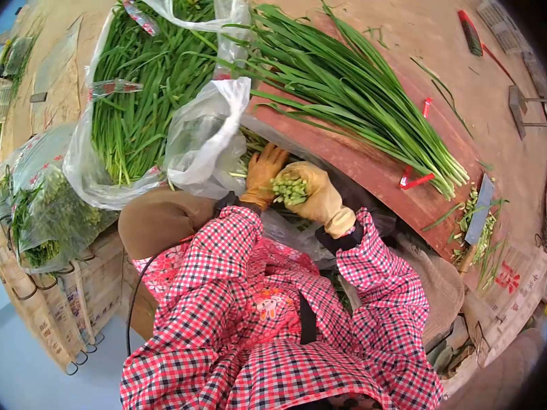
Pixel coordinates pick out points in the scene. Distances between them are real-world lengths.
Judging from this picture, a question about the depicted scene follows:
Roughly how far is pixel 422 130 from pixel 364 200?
220mm

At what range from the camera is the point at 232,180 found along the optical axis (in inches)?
20.01

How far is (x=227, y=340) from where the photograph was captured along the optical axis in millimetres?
326

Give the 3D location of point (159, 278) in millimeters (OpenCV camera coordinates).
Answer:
(-189, 124, 301)

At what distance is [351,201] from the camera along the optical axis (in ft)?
1.571

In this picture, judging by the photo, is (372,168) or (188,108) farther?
(372,168)

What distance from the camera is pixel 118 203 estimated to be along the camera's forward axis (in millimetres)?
419

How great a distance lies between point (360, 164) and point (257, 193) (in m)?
0.241

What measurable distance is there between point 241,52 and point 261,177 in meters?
0.296

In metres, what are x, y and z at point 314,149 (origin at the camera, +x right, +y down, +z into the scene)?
(0.070, -0.094, 0.343)

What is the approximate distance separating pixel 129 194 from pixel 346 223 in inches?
19.08

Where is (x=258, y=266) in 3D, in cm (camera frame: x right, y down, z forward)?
(-3.4, 14.4, 47.6)

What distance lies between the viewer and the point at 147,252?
0.306 m

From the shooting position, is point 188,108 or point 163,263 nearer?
point 188,108

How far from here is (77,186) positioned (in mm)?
340

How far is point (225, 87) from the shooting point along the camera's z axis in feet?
0.618

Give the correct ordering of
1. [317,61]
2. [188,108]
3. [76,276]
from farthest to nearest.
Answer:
[76,276] → [317,61] → [188,108]

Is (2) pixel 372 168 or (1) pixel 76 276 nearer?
(2) pixel 372 168

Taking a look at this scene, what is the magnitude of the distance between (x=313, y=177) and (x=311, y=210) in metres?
0.058

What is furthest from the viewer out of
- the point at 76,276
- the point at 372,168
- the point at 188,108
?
the point at 76,276

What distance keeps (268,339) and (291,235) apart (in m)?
0.323

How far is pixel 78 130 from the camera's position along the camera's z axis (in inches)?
11.74

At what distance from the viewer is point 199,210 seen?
0.400 metres
